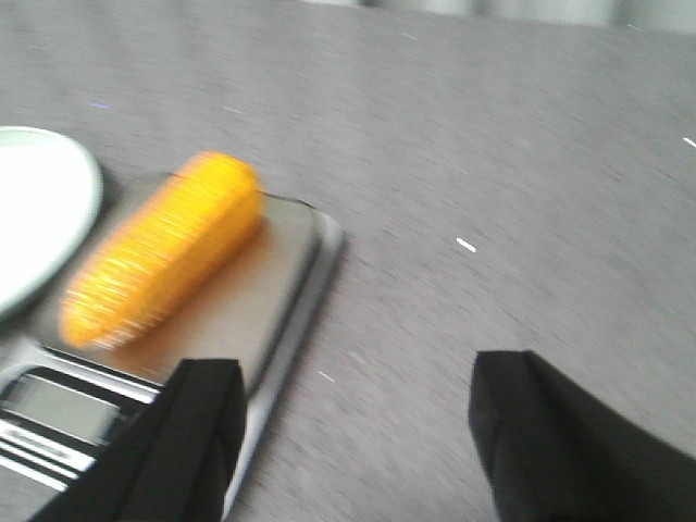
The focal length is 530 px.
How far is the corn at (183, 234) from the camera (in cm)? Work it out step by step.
True size ≈ 13.6 cm
Edge pixels: (67, 342), (253, 170)
Apparent size = √((253 - 67)² + (342 - 170)²) = 253 px
Depth = focal length × true size / apparent size = 530 × 13.6 / 253 = 28.5 cm
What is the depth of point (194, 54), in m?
0.553
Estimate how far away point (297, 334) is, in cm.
30.8
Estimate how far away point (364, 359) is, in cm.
31.9
